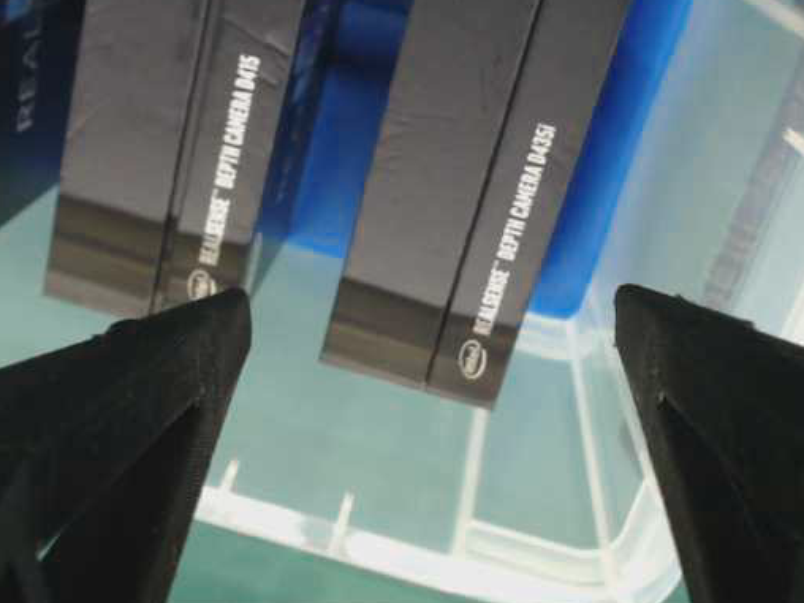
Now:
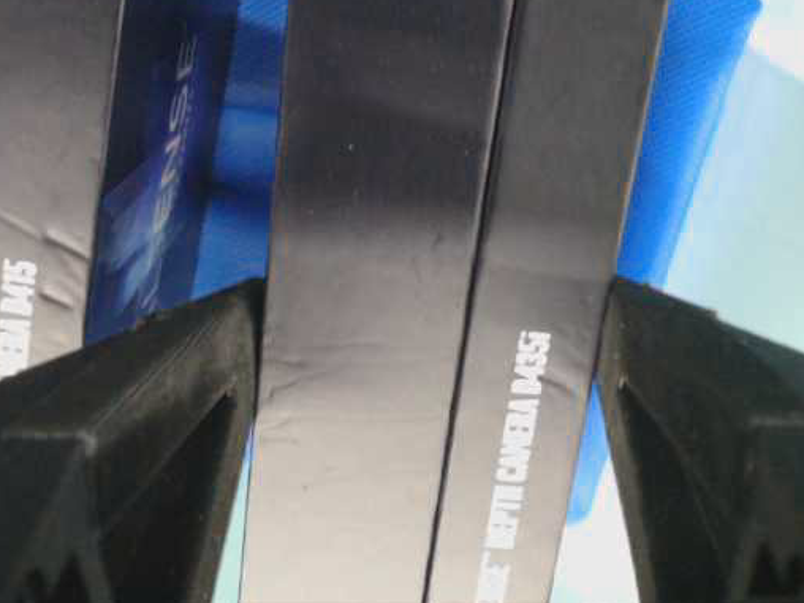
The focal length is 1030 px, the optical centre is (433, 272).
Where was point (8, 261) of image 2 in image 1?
[243, 56]
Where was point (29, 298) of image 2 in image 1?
[253, 79]
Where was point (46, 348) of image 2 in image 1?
[259, 112]
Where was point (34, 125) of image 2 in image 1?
out of view
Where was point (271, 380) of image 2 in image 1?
[388, 130]
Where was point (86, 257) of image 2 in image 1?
[289, 55]
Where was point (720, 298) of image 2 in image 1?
[686, 143]
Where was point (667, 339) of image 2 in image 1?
on the gripper
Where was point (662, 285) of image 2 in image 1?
[653, 144]
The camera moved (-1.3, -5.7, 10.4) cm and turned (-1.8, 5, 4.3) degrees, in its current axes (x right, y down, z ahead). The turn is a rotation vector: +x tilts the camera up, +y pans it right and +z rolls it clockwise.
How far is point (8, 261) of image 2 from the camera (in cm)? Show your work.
Same point in image 1: (243, 56)
Lens distortion: small
Without the rotation = (243, 56) rotated by (1.8, -5, -4.3) degrees = (129, 36)
Parallax in y = 36 - 261 = -225 px
Pixels from centre = 36 - 272 = -236 px
Depth = (focal length * move down - pixels from centre * move ahead) / parallax = (1030 * (-5.7) - (-236) * 10.4) / (-225) = (-5871 - (-2454.4)) / (-225) = -3416.6 / (-225) = 15.2 cm
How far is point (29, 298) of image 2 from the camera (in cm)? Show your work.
Same point in image 1: (253, 79)
Lens distortion: small
Without the rotation = (253, 79) rotated by (1.8, -5, -4.3) degrees = (142, 59)
Parallax in y = 59 - 298 = -239 px
Pixels from centre = 59 - 272 = -213 px
Depth = (focal length * move down - pixels from centre * move ahead) / parallax = (1030 * (-5.7) - (-213) * 10.4) / (-239) = (-5871 - (-2215.2)) / (-239) = -3655.8 / (-239) = 15.3 cm
